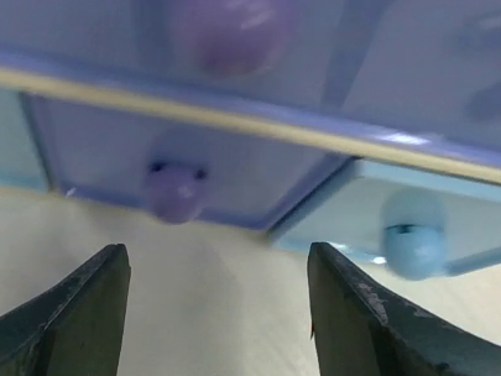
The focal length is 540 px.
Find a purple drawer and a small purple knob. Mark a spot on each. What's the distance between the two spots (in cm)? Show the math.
Purple drawer: pixel (109, 147), depth: about 13.9 cm
Small purple knob: pixel (175, 184), depth: about 14.1 cm
Offset across the image: about 1.9 cm
Depth offset = 14.1 - 13.9 = 0.2 cm
Total distance = sqrt(offset across the image^2 + depth offset^2) = sqrt(1.9^2 + 0.2^2) = 1.9 cm
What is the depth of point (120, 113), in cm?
11.9
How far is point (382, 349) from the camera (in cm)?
8.0
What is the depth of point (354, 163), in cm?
11.8
